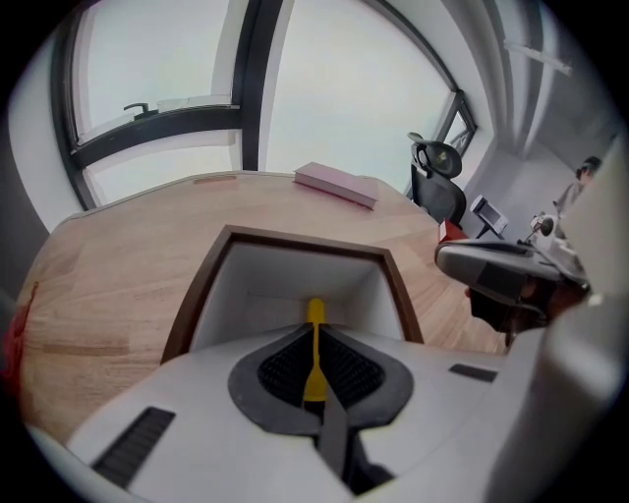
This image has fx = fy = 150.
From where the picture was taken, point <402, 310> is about 0.08 metres away.
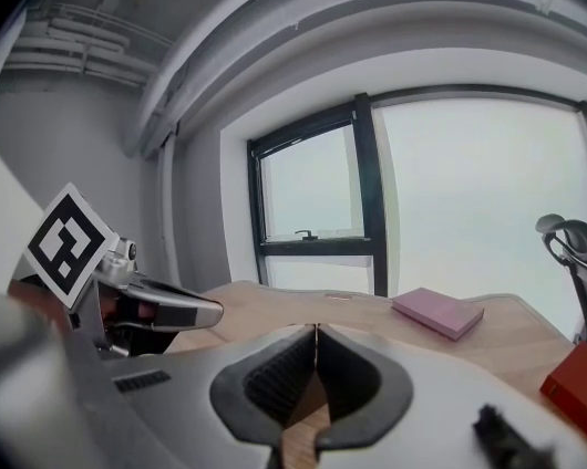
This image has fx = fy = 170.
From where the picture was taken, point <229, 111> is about 1.03 metres away.
